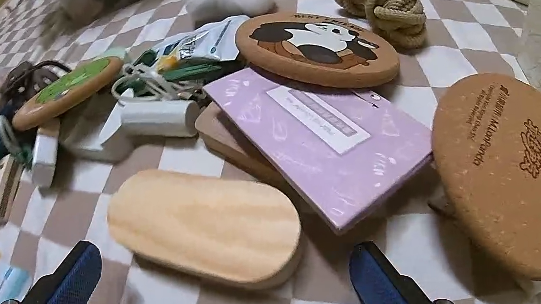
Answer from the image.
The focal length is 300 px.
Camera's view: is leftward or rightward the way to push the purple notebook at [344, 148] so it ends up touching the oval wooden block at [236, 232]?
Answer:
Leftward.
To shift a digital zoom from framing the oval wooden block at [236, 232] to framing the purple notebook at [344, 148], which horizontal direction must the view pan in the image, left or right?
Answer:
Right.
